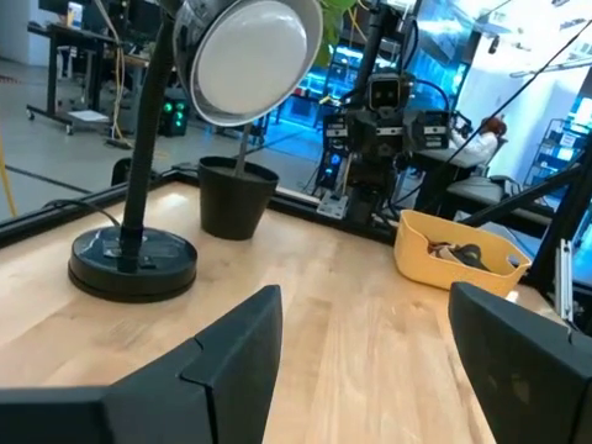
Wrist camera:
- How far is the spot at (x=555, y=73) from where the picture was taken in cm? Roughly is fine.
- 415 centimeters
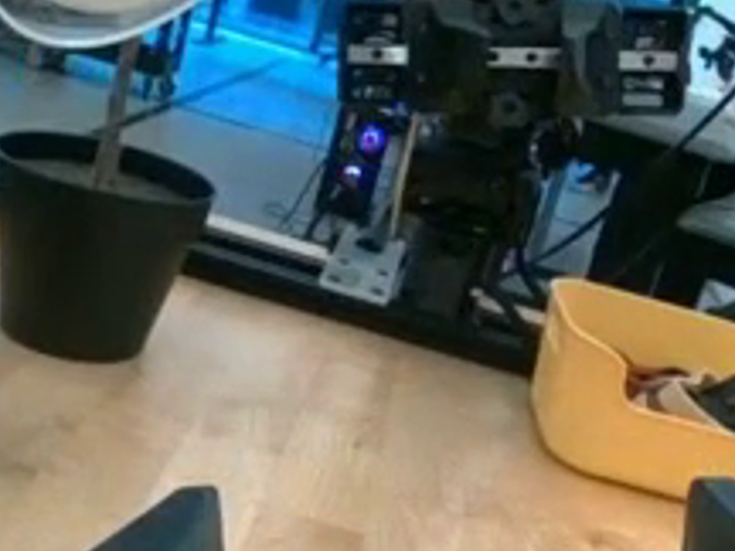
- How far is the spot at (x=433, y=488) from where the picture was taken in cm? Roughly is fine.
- 56 centimeters
